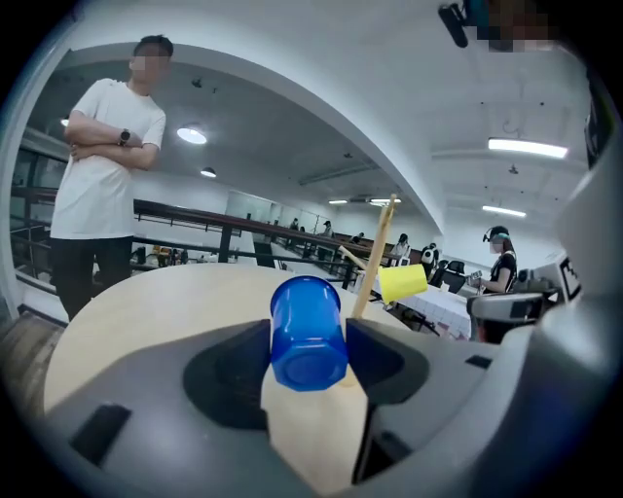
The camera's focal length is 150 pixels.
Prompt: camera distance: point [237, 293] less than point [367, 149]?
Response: Yes.

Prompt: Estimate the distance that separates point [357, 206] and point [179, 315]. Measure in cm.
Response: 670.0cm.

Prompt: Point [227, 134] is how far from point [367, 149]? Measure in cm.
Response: 407.8cm.

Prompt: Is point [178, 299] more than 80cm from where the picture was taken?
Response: No.

